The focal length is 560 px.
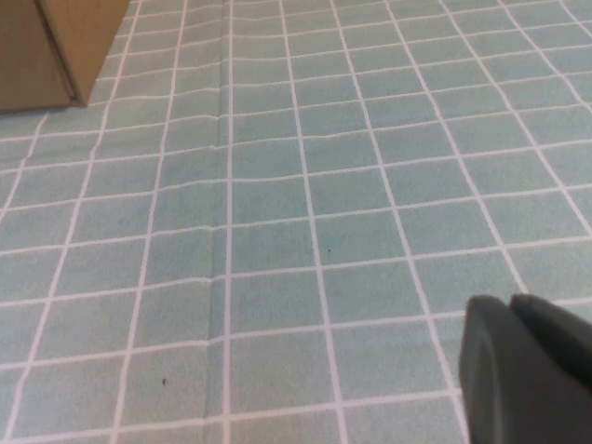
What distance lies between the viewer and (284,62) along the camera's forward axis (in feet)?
1.533

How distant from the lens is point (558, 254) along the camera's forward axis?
293 millimetres

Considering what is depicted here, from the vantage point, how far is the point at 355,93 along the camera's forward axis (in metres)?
0.423

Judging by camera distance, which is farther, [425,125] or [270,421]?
[425,125]

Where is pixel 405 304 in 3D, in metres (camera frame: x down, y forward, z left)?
(0.041, 0.277, -0.054)

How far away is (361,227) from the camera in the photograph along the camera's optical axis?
0.319m

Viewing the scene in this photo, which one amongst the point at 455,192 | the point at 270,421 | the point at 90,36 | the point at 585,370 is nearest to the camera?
the point at 585,370

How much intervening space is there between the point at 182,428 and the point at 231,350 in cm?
4.2

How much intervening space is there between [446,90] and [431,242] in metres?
0.157

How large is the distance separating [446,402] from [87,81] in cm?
36.3

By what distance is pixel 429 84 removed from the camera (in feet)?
1.389

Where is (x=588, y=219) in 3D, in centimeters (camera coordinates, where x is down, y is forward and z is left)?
(-0.1, 30.9, -15.8)

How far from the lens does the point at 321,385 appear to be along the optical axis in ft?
0.814

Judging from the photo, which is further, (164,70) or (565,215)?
(164,70)

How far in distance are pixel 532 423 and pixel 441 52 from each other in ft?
1.406

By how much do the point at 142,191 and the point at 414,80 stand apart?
0.218m

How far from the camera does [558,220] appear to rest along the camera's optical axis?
31.0 centimetres

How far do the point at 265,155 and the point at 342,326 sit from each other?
0.485ft

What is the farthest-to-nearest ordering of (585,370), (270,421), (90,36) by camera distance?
1. (90,36)
2. (270,421)
3. (585,370)

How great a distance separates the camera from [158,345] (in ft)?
0.889

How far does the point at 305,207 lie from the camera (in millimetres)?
335

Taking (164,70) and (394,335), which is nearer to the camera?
(394,335)

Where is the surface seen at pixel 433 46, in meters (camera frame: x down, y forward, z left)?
(-0.144, 0.465, -0.112)
